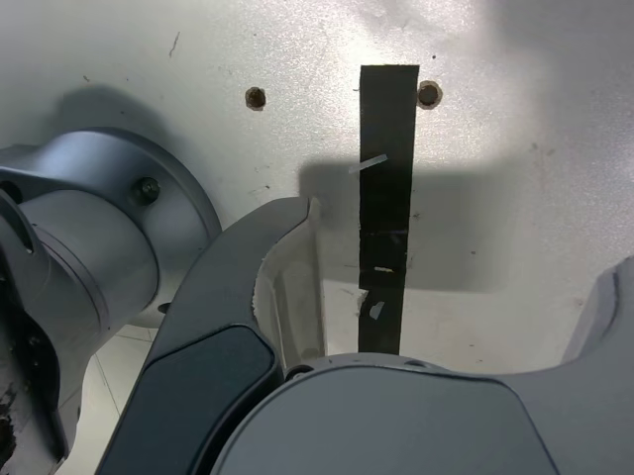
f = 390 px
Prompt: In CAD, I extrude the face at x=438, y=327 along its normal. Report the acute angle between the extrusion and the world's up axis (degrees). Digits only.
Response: 0

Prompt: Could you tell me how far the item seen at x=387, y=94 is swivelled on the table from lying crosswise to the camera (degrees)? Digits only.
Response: 87

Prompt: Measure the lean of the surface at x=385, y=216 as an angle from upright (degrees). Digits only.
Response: 90

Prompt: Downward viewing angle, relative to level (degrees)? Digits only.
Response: 60

